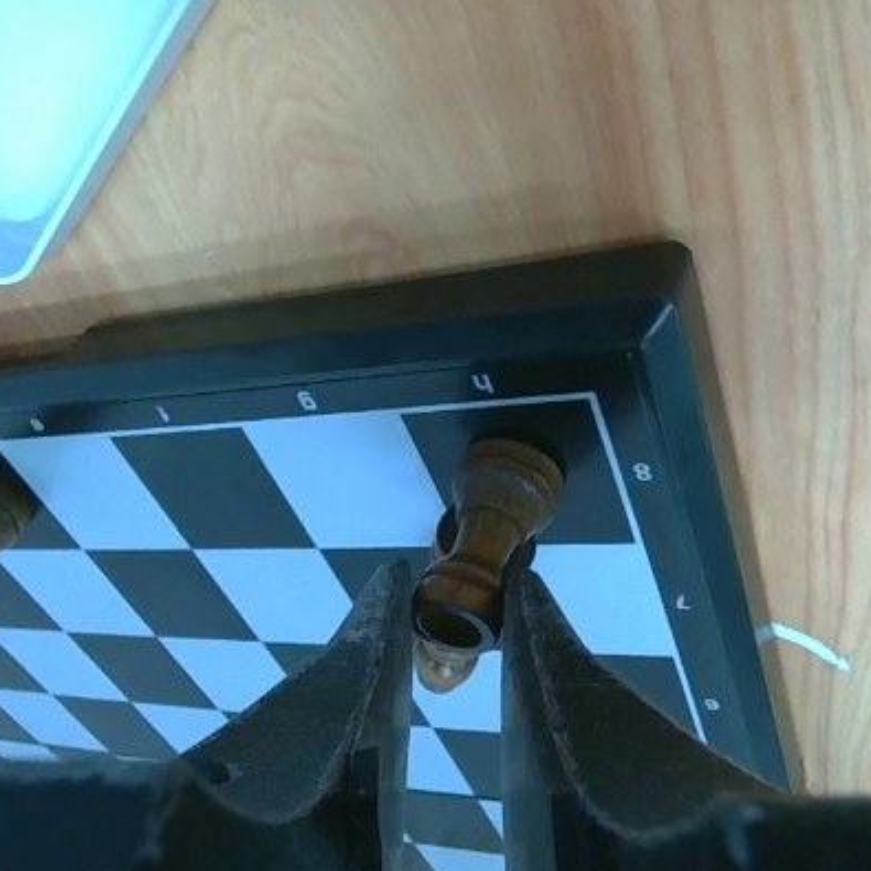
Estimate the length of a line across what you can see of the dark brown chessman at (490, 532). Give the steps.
Real size ≈ 4.1 cm
Edges: (428, 689), (526, 443)
Size in pixels = √((526 − 428)² + (689 − 443)²) = 265 px
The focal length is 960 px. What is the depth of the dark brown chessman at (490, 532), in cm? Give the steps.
Depth = focal length × real size ÷ size in pixels = 960 × 4.1 ÷ 265 = 14.9 cm
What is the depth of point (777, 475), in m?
0.162
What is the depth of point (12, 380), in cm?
17.9
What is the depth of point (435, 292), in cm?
14.5
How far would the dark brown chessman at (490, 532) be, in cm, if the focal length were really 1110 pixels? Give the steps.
Depth = focal length × real size ÷ size in pixels = 1110 × 4.1 ÷ 265 = 17.2 cm
